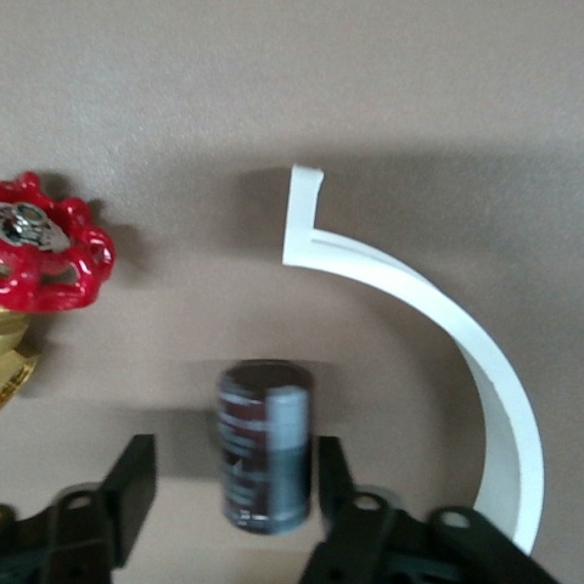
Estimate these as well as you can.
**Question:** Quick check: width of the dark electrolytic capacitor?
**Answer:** 2.8 centimeters.

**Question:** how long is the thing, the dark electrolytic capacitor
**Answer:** 5.3 centimeters.

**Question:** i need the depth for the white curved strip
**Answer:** 12.9 centimeters.

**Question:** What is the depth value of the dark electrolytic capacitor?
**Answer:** 13.7 centimeters.

